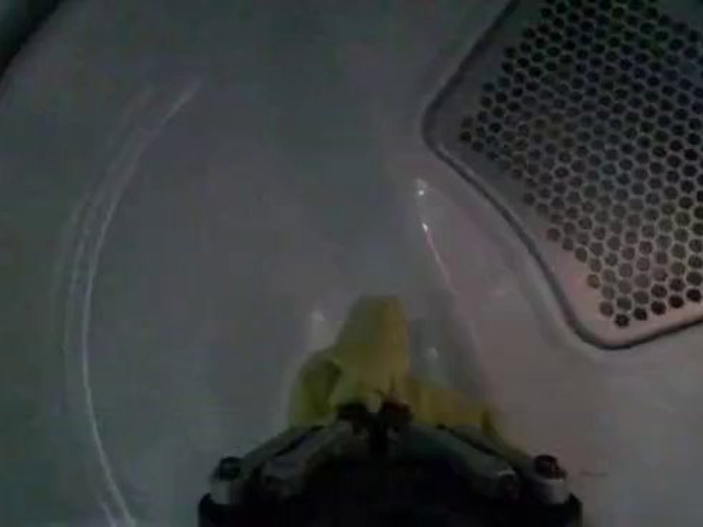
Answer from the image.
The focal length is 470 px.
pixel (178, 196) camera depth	22.7 cm.
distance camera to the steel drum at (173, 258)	22.7 cm.
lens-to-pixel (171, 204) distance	22.7 cm.
